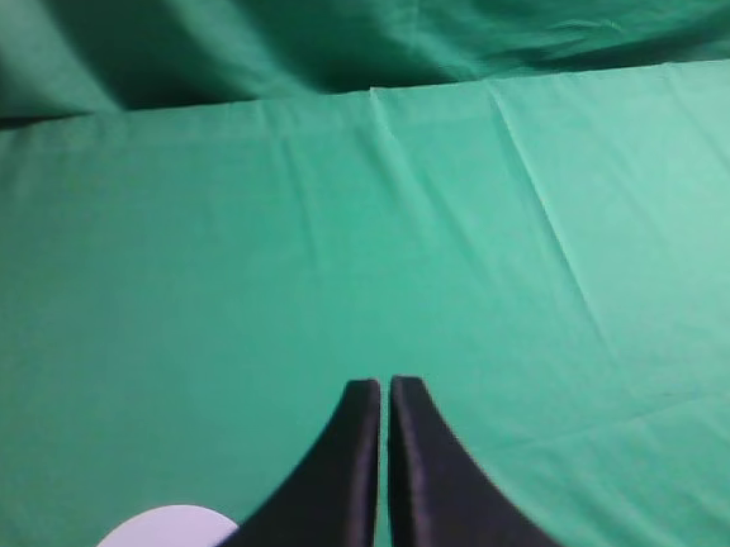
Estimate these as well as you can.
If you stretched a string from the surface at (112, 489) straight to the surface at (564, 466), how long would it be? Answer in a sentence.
Between the surface at (112, 489) and the surface at (564, 466), the distance is 31.8 cm.
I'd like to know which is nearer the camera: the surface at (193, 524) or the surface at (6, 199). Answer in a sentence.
Of the surface at (193, 524) and the surface at (6, 199), the one in front from the camera's view is the surface at (193, 524).
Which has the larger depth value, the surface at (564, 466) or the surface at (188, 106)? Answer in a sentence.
Of the surface at (564, 466) and the surface at (188, 106), the one with the larger depth is the surface at (188, 106).
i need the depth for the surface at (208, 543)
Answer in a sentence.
The camera depth at the surface at (208, 543) is 40.8 cm.
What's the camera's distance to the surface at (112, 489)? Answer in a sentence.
From the lens, the surface at (112, 489) is about 42.3 cm away.
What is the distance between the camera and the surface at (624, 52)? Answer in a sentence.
The estimated depth of the surface at (624, 52) from the camera is 70.0 cm.
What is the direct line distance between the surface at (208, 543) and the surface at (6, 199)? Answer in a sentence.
In the real scene, the surface at (208, 543) and the surface at (6, 199) are separated by 32.2 cm, point to point.
